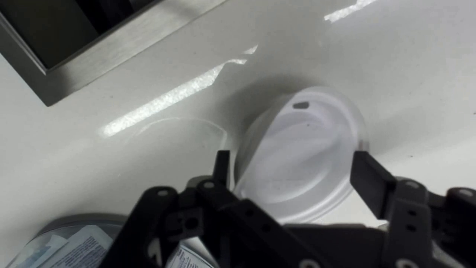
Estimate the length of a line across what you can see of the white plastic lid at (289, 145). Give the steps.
Actual size ≈ 7.1 cm
Endpoints: (253, 122), (349, 183)
Size in pixels = sqrt((349 - 253)^2 + (183 - 122)^2) = 114 px
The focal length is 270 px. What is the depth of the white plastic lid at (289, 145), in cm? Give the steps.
Depth = focal length * actual size / size in pixels = 270 * 7.1 / 114 = 16.8 cm
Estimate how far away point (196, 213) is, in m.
0.114
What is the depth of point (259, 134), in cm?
15.6
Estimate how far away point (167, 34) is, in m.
0.153
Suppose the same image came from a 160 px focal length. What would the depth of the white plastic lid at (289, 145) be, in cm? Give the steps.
Depth = focal length * actual size / size in pixels = 160 * 7.1 / 114 = 10.0 cm
